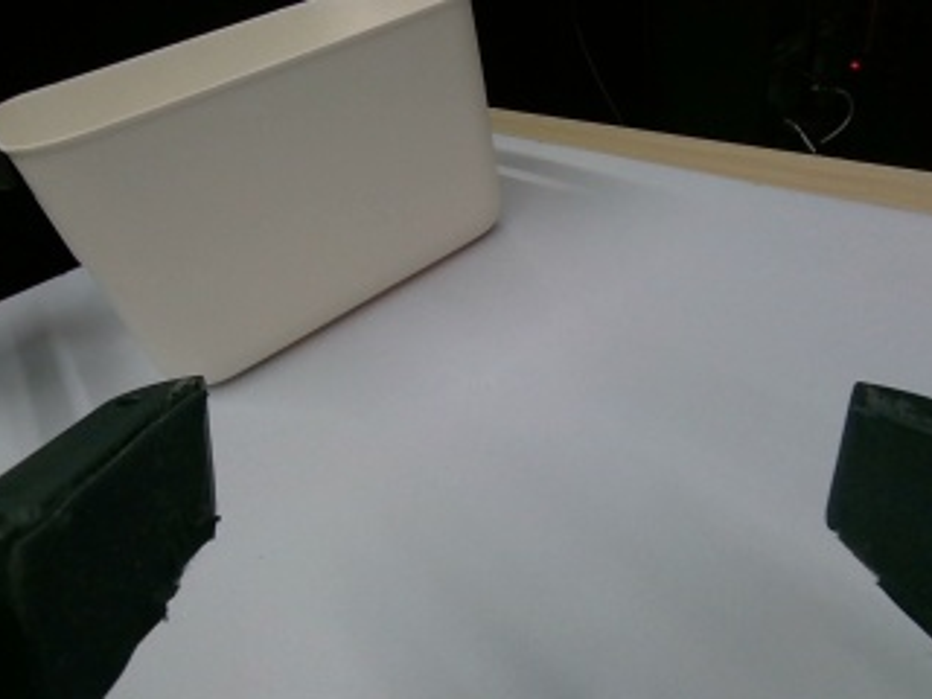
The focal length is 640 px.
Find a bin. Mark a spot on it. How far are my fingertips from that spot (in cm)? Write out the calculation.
Where the fingertips would meet: at (506, 386), depth ≈ 11.2 cm
Bin: at (263, 176), depth ≈ 30.8 cm
Ahead = object depth - fingertip depth = 30.8 - 11.2 = 19.6 cm
Right of the fingertips ≈ -10.3 cm
Down from the fingertips ≈ -9.1 cm
Total distance = √(ahead² + right² + down²) = √(19.6² + (-10.3)² + (-9.1)²) = 23.9 cm
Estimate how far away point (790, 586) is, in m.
0.20
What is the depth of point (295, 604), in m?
0.23
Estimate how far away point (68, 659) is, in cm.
6.1
